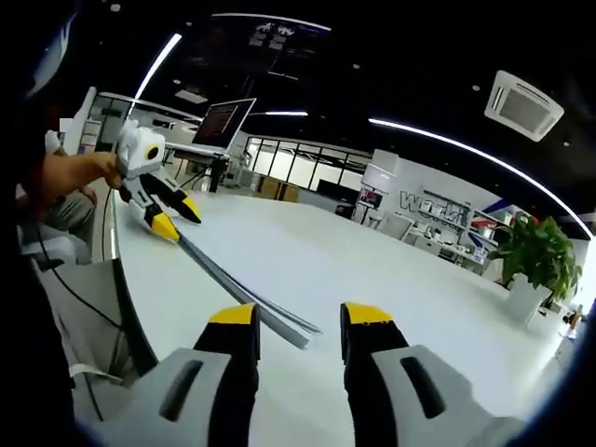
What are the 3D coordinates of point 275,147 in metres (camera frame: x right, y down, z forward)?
(-0.701, -2.191, 5.585)

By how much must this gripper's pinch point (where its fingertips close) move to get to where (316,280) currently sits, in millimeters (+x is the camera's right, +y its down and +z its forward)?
(15, 33, 152)

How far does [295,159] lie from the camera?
560.8 centimetres

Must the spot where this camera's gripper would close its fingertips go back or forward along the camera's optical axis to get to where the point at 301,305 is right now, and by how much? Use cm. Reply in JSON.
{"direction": "forward", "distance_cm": 7.9}

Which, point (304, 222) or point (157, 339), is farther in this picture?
point (304, 222)

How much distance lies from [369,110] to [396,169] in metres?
2.180

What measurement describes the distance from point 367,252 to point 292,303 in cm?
39.2

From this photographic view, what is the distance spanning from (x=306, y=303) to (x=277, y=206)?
659mm

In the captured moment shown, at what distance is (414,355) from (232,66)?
93.5 cm

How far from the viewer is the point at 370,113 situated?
3293mm

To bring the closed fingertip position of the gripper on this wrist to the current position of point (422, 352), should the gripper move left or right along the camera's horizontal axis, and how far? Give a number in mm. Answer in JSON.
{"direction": "right", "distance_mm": 35}

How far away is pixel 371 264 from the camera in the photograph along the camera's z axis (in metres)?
0.435

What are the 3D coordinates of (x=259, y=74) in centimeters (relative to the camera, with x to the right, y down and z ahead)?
(-15.8, -58.9, 62.3)

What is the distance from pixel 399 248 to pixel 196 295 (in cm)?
83.8

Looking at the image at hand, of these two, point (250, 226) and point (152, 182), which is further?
point (250, 226)

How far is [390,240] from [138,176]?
39.94 inches

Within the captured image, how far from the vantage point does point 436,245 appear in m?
2.204

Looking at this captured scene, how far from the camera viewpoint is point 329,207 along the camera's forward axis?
5.082 metres

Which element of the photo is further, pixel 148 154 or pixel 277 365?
pixel 148 154

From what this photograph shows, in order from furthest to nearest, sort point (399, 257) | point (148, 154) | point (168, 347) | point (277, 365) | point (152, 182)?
point (399, 257) > point (152, 182) > point (148, 154) > point (277, 365) > point (168, 347)

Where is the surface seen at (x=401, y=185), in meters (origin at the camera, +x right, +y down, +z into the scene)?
(2.784, -0.938, 4.721)

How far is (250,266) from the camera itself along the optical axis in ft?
0.805

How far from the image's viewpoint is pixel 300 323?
153 millimetres

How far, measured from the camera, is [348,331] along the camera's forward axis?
0.251 feet

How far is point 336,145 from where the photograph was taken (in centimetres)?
541.0

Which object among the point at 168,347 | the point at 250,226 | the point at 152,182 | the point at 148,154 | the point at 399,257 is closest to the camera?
the point at 168,347

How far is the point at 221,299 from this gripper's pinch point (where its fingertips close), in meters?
0.103
